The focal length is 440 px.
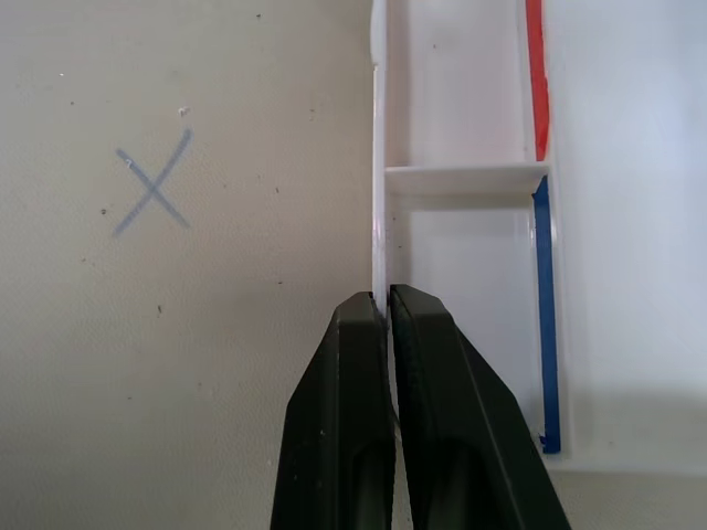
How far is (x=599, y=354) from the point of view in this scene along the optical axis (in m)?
0.100

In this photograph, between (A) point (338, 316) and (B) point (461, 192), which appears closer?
(A) point (338, 316)

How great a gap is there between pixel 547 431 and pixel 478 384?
4.1 centimetres

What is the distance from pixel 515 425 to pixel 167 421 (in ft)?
0.278

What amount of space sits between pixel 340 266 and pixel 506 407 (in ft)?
0.189

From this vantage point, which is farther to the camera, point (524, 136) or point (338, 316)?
point (524, 136)

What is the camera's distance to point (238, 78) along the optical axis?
128mm

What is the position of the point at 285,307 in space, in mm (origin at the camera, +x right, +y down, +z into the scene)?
(-16, 11, 112)

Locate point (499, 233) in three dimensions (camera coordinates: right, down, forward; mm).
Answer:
(38, -8, 109)

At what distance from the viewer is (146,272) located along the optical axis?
0.389 feet

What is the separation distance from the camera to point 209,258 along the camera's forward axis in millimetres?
118

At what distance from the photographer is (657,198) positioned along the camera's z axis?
106 mm

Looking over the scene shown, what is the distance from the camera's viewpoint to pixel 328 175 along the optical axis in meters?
0.118

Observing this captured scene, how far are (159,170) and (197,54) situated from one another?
38 millimetres

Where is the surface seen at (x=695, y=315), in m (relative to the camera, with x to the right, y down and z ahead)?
(0.081, 0.012, 0.101)

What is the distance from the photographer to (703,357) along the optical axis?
0.323 ft

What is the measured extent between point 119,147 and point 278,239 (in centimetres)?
5.7

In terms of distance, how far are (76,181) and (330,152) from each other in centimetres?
7.5

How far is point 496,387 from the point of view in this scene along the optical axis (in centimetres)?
6.7

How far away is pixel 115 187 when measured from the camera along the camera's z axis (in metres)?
0.125

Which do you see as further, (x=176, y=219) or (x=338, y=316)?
(x=176, y=219)
